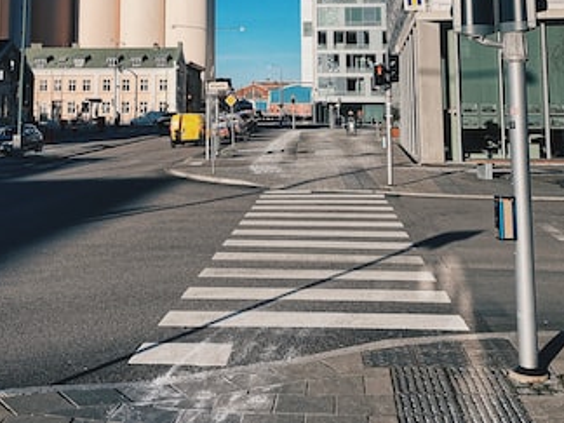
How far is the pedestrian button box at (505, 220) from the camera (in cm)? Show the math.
Edges: (504, 196), (506, 240)
Actual span ≈ 32.0 cm
Span in pixels = √((506 - 504)² + (240 - 196)²) = 44 px
Focal length ≈ 560 px
Distance from the camera = focal length · actual span / span in pixels = 560 · 32.0 / 44 = 407.3 cm
